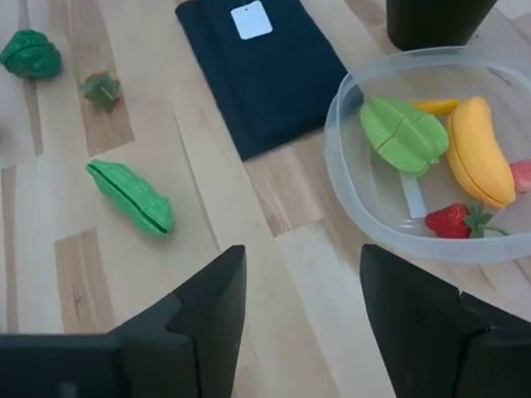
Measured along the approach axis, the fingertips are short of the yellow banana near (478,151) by 0.175 m.
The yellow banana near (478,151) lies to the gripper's right.
